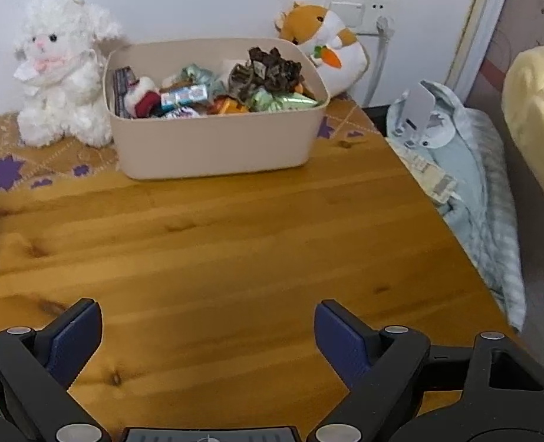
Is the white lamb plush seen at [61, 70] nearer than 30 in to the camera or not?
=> Yes.
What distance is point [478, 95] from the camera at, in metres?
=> About 0.974 m.
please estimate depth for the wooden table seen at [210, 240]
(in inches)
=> About 21.7 in.
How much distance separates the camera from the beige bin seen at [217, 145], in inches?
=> About 22.2 in.
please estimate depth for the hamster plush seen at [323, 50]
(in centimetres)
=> About 70.8 cm.
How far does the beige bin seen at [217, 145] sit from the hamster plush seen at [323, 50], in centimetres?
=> About 28.6 cm.
